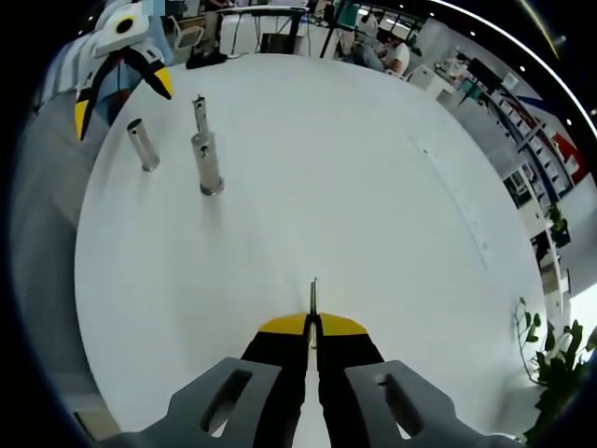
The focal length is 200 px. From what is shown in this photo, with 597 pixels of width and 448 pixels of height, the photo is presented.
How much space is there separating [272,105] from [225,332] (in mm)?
311

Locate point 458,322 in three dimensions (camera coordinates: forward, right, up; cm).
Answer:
(18.0, 19.5, -12.4)

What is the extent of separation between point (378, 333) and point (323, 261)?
87 millimetres

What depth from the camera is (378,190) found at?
0.236 meters

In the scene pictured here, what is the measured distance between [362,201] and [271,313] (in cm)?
15.4

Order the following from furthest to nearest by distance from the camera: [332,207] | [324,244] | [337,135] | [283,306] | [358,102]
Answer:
[358,102], [337,135], [332,207], [324,244], [283,306]

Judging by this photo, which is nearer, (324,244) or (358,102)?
(324,244)

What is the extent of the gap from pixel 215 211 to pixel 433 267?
25.2cm

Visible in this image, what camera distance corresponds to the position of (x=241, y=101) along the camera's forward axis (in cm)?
26.2

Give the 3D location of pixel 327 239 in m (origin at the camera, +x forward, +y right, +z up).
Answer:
(0.188, 0.018, -0.011)

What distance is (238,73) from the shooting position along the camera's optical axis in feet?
1.036

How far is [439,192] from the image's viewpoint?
10.98 inches

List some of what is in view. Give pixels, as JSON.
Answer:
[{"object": "cotter pin", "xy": [314, 297]}]

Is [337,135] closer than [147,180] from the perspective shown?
No

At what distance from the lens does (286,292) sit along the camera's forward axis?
0.515 ft

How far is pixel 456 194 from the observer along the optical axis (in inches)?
11.70

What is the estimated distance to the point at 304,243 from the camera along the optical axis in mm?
181

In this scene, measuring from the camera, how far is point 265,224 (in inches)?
7.05
